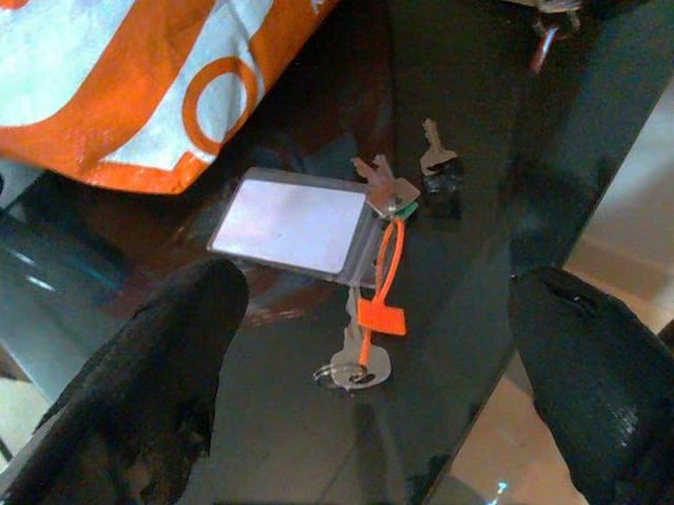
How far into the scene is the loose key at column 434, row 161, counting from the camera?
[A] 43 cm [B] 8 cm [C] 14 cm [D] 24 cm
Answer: D
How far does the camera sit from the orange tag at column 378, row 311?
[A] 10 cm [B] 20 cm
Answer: B
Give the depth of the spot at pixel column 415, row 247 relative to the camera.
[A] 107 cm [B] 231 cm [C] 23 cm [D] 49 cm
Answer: C
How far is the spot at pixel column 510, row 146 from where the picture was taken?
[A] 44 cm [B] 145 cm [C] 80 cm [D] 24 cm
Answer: D
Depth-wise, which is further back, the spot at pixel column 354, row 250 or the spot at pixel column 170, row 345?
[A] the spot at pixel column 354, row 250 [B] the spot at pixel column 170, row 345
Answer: A
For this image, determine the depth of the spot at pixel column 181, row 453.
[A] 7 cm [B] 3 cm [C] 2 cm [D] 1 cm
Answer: A
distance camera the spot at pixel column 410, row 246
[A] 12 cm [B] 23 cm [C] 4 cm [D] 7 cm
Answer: B
